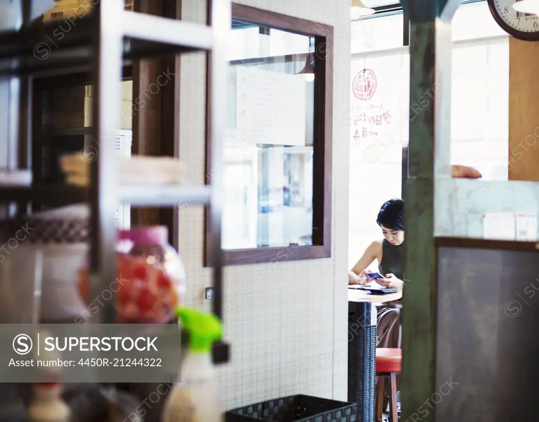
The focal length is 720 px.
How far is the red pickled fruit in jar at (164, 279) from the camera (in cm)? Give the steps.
Endpoints: (161, 271), (161, 286)
Actual span ~ 2.6 cm
Apparent span = 286 - 271 = 15 px
Distance from the camera = focal length * actual span / apparent span = 720 * 2.6 / 15 = 124.8 cm
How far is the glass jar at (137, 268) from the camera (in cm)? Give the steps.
Endpoints: (77, 276), (185, 276)
Actual span ~ 18.6 cm
Apparent span = 185 - 77 = 108 px
Distance from the camera = focal length * actual span / apparent span = 720 * 18.6 / 108 = 124.0 cm
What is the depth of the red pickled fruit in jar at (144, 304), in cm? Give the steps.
Endpoints: (145, 294), (145, 312)
Actual span ~ 3.1 cm
Apparent span = 312 - 294 = 18 px
Distance from the camera = focal length * actual span / apparent span = 720 * 3.1 / 18 = 124.0 cm
